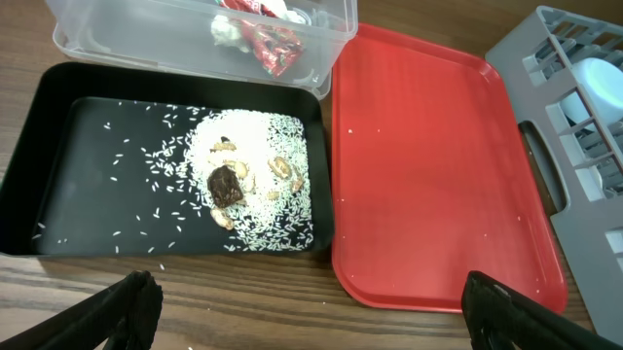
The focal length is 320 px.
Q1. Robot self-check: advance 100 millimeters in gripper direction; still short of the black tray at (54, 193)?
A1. Yep

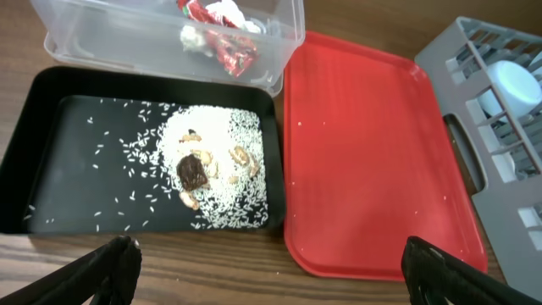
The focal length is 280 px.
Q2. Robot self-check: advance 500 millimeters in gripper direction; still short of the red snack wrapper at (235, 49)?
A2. Nope

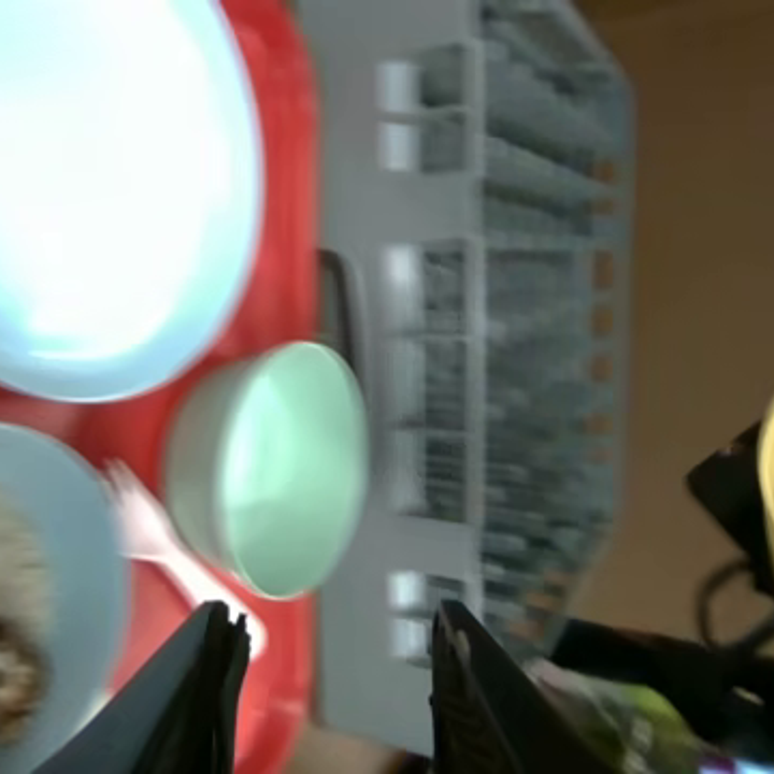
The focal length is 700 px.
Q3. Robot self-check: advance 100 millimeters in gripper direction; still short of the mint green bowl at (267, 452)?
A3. Yep

